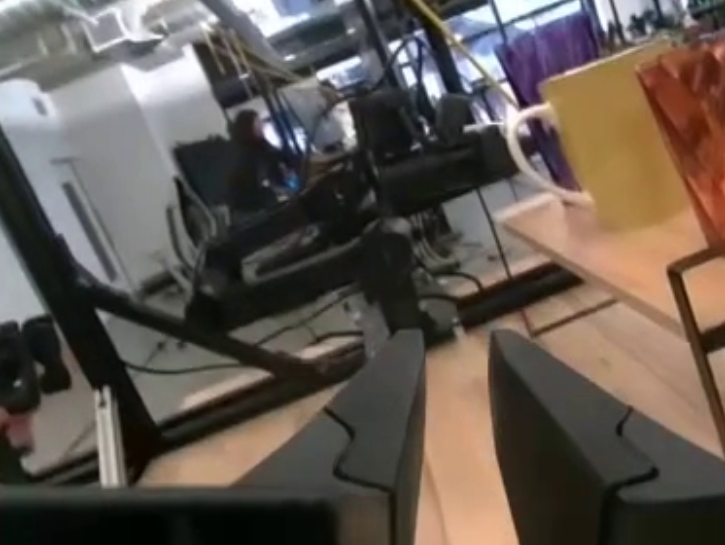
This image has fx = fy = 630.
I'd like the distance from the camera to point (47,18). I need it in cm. 486.5 cm
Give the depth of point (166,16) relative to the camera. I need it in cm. 497.4 cm
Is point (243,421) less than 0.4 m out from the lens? no
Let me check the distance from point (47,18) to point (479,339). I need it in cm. 527.8 cm
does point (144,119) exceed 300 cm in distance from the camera yes
